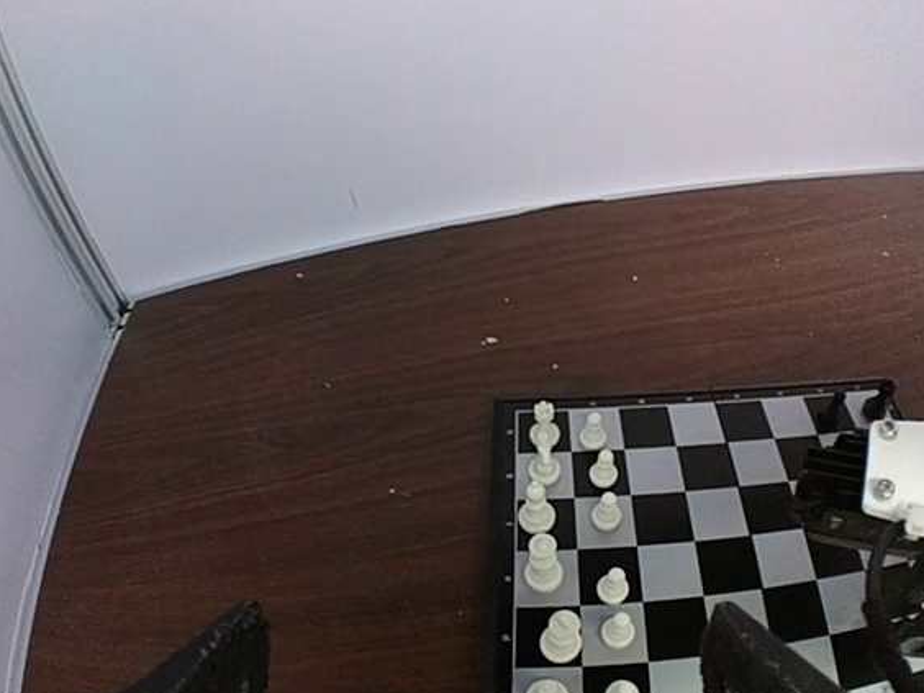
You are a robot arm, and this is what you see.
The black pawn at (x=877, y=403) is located 33.4 cm from the end effector's fingertips.
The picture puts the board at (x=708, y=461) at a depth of 30.0 cm.
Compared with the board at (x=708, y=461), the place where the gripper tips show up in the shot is lower.
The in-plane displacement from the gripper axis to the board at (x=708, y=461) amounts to 12.9 cm to the right and 9.4 cm down.
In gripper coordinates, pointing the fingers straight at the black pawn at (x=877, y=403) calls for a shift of 25.9 cm to the right and 6.8 cm down.
